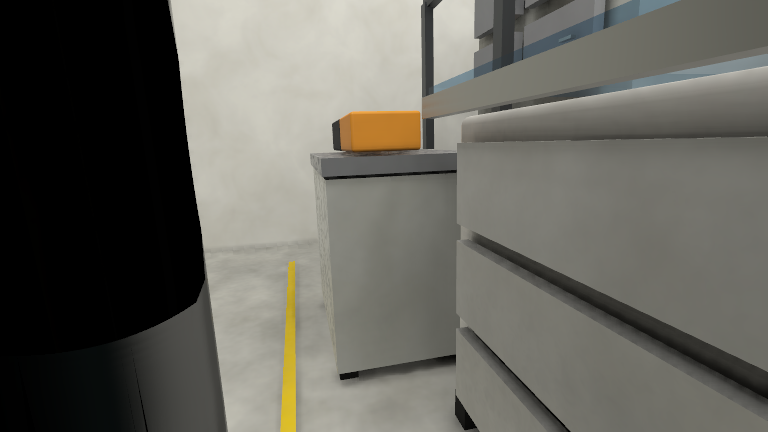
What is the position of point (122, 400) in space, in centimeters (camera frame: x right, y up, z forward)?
(-1.1, -0.8, 1.6)

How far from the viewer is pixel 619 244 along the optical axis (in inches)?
16.31

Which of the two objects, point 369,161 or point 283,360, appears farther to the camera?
point 283,360

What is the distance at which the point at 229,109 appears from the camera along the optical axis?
2.564m

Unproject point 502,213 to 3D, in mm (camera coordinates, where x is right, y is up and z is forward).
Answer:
(208, 4, 648)

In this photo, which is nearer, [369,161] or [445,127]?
[369,161]

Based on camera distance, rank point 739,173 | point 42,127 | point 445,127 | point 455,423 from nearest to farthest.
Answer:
point 42,127, point 739,173, point 455,423, point 445,127

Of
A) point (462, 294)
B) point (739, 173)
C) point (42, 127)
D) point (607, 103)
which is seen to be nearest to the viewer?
point (42, 127)

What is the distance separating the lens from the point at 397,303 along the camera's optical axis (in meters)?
1.142

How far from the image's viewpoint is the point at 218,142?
8.483 ft

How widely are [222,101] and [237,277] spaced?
1.237 metres

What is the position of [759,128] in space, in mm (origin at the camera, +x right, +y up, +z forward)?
(320, 75, 314)

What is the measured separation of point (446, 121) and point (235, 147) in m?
1.607

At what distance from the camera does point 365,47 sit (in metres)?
2.698

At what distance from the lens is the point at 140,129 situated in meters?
0.024

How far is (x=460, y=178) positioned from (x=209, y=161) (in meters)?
2.288

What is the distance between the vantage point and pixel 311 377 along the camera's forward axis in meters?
1.209

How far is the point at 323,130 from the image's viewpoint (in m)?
2.735

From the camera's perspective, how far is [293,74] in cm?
261.8

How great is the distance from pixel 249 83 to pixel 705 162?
8.843 ft

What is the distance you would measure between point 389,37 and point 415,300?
2229 mm

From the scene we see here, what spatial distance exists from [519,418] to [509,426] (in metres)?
0.050

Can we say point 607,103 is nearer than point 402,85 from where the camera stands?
Yes
